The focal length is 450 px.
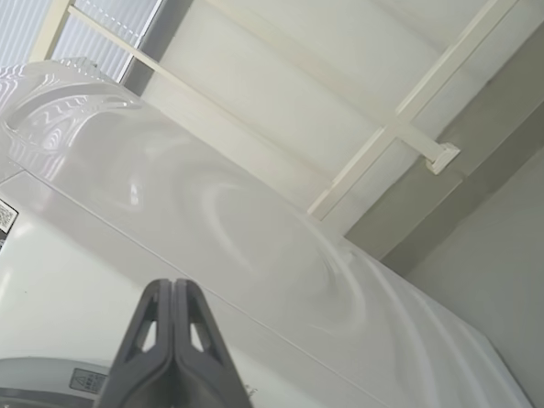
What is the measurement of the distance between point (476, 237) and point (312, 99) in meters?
0.496

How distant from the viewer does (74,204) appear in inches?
13.42

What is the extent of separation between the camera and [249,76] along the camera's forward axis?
121.8cm

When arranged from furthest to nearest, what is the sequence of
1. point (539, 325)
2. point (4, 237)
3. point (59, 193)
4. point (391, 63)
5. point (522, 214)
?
point (391, 63), point (522, 214), point (539, 325), point (59, 193), point (4, 237)

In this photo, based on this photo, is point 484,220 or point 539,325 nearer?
point 539,325

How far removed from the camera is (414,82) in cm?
120.1

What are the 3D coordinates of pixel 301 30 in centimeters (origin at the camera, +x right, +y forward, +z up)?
(5.8, 116.1, 40.6)

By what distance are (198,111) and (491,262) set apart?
0.760 metres

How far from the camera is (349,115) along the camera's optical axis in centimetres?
124.5

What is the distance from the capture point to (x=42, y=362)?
1.098ft

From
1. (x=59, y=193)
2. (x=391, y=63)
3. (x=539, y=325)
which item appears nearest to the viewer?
(x=59, y=193)

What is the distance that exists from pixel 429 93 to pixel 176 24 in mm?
611

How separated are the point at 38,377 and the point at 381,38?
1075mm

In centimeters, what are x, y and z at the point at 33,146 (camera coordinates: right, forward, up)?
(-21.5, 38.2, 5.6)

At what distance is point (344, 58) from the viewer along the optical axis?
3.887 ft

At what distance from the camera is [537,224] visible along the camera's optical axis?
3.078 feet

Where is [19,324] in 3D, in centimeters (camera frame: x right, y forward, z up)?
(-20.2, 32.4, -9.6)

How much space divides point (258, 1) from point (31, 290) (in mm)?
996

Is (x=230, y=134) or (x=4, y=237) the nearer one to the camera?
(x=4, y=237)

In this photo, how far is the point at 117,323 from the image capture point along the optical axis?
1.049ft

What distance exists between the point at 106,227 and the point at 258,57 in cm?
94.1

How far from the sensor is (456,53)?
3.644 feet

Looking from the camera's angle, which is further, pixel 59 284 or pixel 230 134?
pixel 230 134
